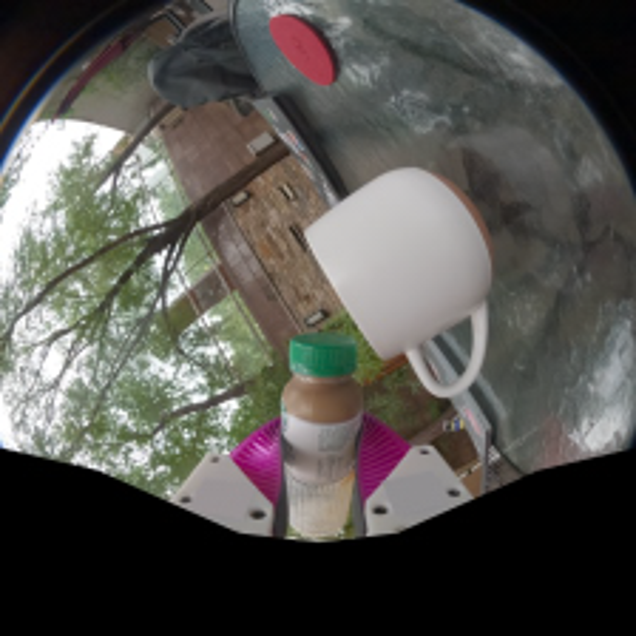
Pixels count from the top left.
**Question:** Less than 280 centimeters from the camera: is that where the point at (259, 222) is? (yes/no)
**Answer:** No.

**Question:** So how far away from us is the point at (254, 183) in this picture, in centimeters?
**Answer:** 356.3

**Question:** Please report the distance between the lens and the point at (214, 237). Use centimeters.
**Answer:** 376.9

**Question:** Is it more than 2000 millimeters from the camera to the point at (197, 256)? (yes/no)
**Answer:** Yes.

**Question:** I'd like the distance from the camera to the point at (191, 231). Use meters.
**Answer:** 3.753

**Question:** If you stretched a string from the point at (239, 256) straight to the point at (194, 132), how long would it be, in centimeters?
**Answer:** 349.5

